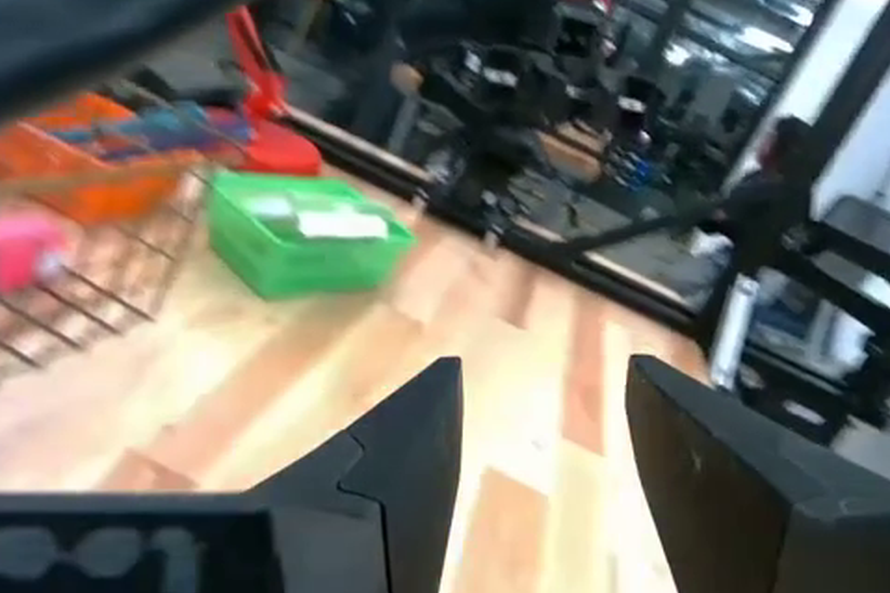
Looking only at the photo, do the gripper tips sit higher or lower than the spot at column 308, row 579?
higher

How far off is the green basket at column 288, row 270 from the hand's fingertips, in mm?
374

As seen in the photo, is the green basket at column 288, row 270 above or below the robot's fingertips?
above

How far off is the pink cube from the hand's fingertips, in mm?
367

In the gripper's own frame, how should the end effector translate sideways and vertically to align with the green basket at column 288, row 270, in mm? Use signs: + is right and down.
(-165, 91)

